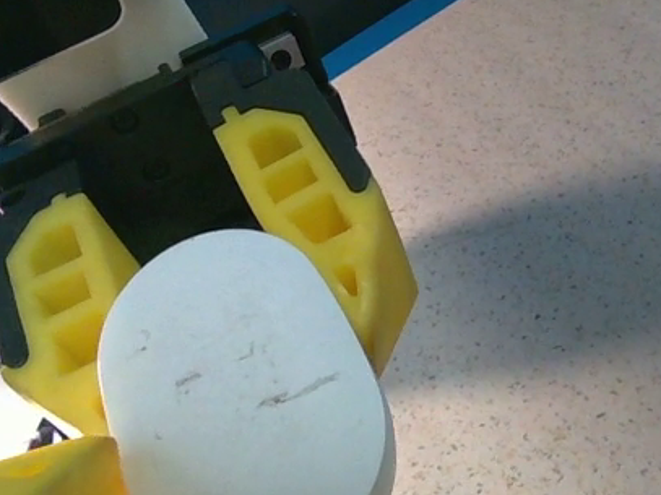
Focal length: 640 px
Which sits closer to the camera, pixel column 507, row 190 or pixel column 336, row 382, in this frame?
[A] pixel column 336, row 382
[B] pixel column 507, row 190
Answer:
[A] pixel column 336, row 382
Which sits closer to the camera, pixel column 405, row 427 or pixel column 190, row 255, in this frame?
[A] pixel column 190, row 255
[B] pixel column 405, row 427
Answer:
[A] pixel column 190, row 255
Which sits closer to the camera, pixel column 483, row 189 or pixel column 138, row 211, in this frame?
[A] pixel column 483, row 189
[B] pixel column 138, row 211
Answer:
[B] pixel column 138, row 211
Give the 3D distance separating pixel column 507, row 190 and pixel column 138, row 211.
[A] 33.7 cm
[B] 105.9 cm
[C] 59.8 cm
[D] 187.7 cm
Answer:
[A] 33.7 cm
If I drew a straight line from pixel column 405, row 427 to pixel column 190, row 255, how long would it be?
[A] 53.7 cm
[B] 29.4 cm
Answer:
[B] 29.4 cm
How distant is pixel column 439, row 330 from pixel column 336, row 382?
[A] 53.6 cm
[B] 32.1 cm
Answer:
[B] 32.1 cm
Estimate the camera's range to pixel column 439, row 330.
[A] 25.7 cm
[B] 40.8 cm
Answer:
[B] 40.8 cm
